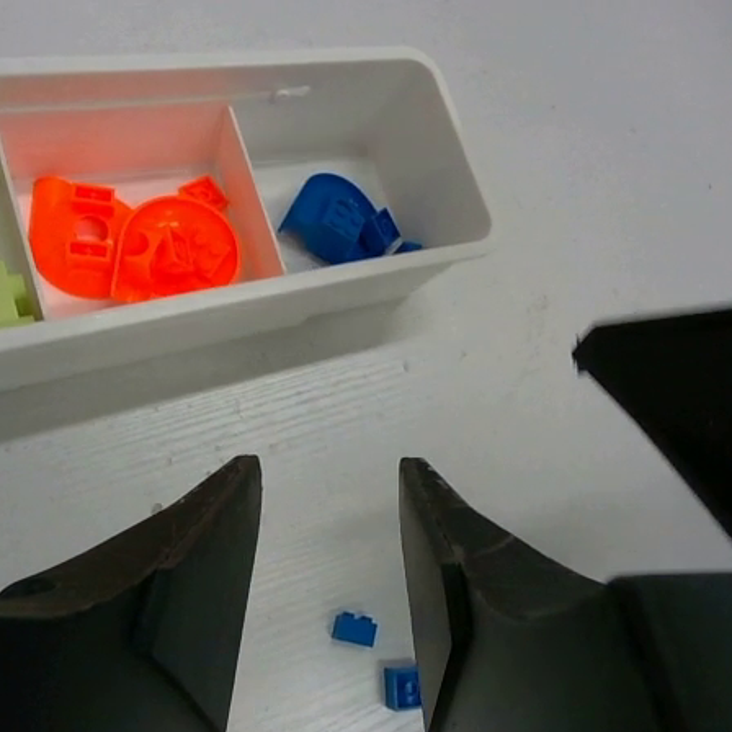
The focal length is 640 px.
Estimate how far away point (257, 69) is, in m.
0.244
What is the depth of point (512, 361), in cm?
32.5
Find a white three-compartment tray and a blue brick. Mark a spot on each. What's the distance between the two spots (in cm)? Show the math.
White three-compartment tray: at (139, 126), depth ≈ 24.9 cm
Blue brick: at (357, 629), depth ≈ 25.7 cm
Difference in the image plane ≈ 21.7 cm
Depth difference = 25.7 - 24.9 = 0.8 cm
Total distance = √(difference in the image plane² + depth difference²) = √(21.7² + 0.8²) = 21.7 cm
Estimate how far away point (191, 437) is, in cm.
26.0
